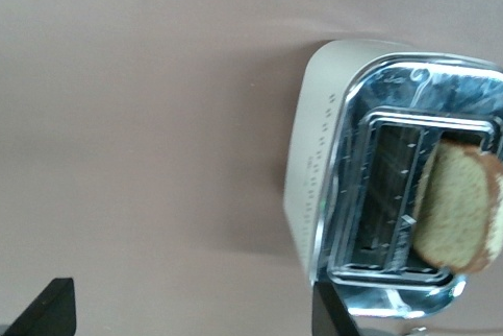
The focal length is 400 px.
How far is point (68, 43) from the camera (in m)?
0.465
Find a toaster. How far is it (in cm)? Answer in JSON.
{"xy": [378, 101], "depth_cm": 31.5}
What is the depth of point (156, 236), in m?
0.549
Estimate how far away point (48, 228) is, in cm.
54.0
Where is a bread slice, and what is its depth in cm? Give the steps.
Position in the image: (463, 195)
Endpoints: (450, 268), (474, 146)
Size in the image = sqrt((474 - 450)^2 + (268 - 146)^2) = 124 px
Actual size ≈ 10.2 cm
Depth = focal length * actual size / size in the image = 400 * 10.2 / 124 = 32.9 cm
